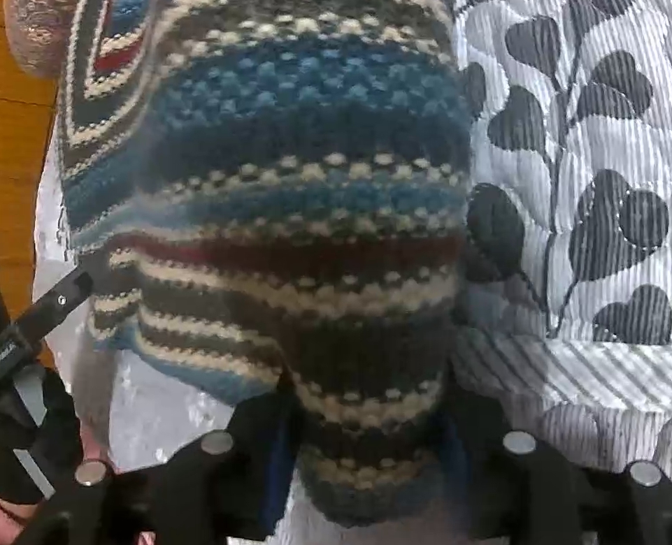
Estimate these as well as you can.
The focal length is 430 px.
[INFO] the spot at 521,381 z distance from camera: 102 millimetres.
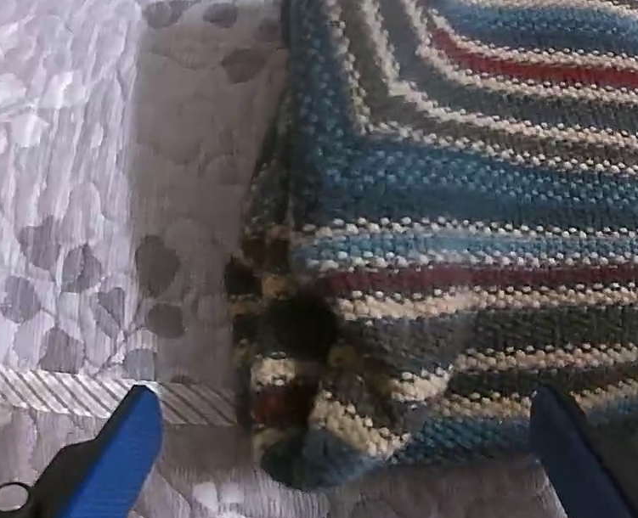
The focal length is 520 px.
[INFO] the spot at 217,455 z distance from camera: 189 millimetres.
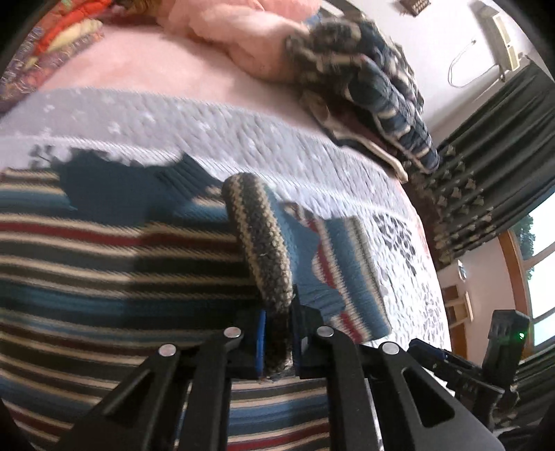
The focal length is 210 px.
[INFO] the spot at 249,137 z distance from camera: 313 millimetres.
